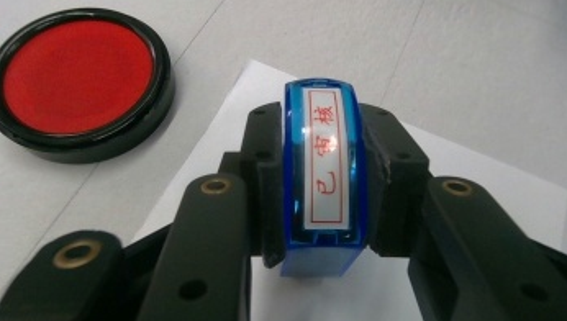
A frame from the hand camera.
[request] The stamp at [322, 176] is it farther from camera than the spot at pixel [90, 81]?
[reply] No
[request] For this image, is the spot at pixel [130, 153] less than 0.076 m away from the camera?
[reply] No
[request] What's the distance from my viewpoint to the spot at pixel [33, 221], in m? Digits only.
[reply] 0.129
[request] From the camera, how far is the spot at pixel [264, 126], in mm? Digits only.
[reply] 96
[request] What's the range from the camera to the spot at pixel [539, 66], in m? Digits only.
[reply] 0.173
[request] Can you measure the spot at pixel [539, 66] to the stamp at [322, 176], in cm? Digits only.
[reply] 15.2
